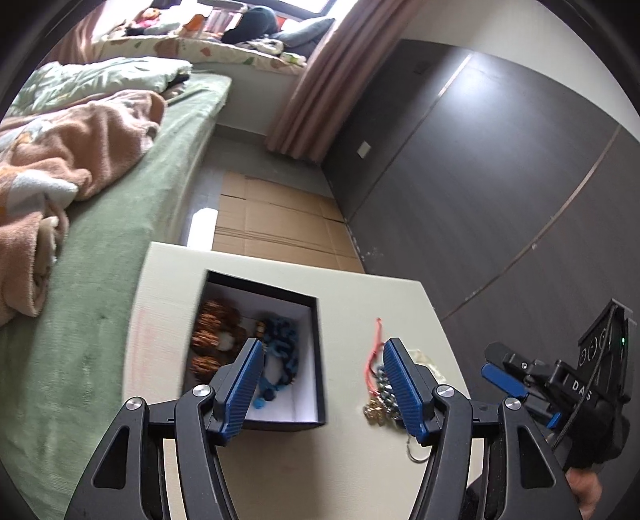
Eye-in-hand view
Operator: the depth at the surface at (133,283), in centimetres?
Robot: 20.1 cm.
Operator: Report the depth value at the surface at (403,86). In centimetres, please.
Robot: 97.6 cm.
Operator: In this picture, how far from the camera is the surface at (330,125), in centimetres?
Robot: 138.7 cm.
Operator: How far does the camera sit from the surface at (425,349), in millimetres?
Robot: 337 mm.
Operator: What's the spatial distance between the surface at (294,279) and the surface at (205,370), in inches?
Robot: 7.2 in.
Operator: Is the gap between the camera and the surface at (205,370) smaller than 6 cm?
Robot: No.
